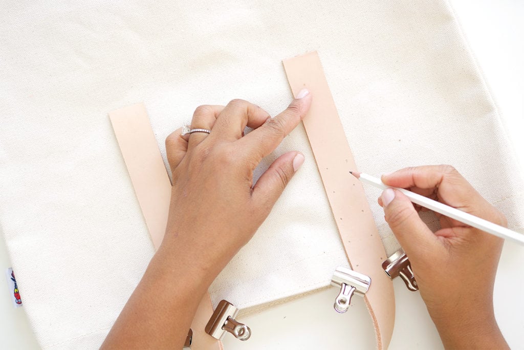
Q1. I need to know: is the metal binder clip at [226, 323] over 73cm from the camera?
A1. no

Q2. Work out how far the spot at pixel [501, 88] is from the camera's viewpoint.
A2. Relative to the camera, the spot at pixel [501, 88] sits at a depth of 50.4cm.

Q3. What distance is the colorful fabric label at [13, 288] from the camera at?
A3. The colorful fabric label at [13, 288] is at a depth of 50.4cm.

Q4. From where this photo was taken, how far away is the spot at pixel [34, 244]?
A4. The camera is separated from the spot at pixel [34, 244] by 48.8cm.

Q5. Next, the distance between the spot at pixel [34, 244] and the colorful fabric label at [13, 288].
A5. A string stretched from the spot at pixel [34, 244] to the colorful fabric label at [13, 288] would measure 5.1cm.

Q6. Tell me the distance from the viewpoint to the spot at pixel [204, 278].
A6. Measured from the camera, the spot at pixel [204, 278] is 43.6cm away.

